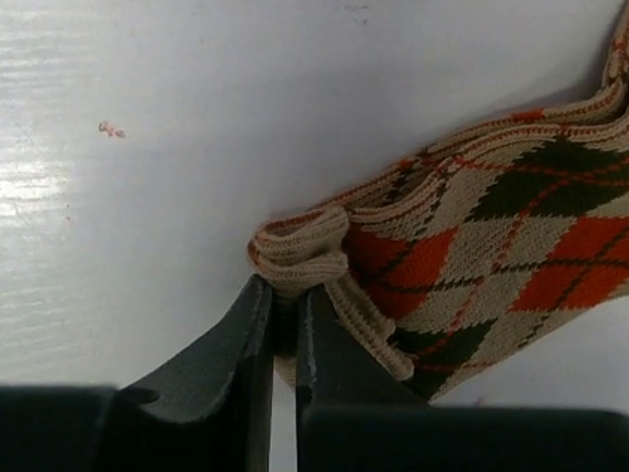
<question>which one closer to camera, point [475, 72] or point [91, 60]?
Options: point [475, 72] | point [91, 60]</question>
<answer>point [91, 60]</answer>
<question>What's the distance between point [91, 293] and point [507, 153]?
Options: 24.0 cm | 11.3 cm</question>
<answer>11.3 cm</answer>
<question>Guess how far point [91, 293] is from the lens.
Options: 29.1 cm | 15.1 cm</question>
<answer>15.1 cm</answer>
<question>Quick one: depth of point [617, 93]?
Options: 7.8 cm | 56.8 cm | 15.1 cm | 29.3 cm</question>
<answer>15.1 cm</answer>
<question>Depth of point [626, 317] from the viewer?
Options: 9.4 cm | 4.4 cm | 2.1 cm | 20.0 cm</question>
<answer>20.0 cm</answer>
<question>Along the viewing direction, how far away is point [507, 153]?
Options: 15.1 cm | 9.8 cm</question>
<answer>15.1 cm</answer>
